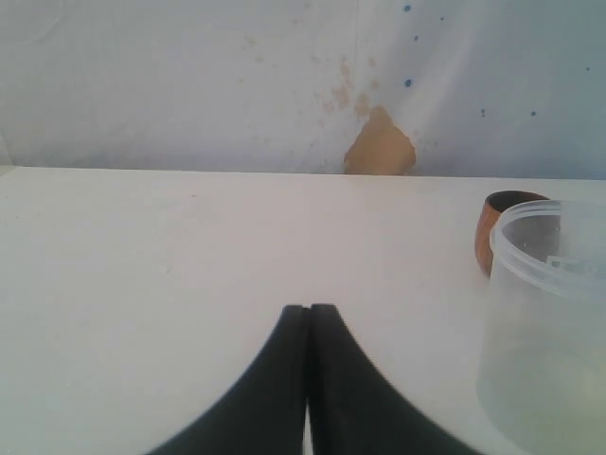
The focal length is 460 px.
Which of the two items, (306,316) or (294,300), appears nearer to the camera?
(306,316)

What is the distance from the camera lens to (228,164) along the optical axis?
2.563 feet

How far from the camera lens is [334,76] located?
707 mm

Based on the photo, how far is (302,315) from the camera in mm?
109

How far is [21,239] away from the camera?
21.96 inches

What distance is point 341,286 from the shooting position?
0.459 m

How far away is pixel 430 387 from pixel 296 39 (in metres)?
0.519

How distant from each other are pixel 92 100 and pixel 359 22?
1.421ft

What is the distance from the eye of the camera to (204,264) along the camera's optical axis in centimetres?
50.0

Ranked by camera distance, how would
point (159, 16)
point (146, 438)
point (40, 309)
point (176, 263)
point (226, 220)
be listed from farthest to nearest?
point (159, 16) > point (226, 220) > point (176, 263) > point (40, 309) > point (146, 438)

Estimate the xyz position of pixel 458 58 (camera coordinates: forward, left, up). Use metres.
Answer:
(0.683, -0.228, 0.216)

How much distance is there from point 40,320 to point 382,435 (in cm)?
43.6

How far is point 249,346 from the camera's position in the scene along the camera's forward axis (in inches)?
15.13

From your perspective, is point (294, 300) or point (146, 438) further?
point (294, 300)

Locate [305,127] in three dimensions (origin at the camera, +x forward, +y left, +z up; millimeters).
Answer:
(744, -5, 127)

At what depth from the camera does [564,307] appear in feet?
0.787

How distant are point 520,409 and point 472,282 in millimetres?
179

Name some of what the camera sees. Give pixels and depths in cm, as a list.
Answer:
- frosted cup (544,332): 25.4 cm
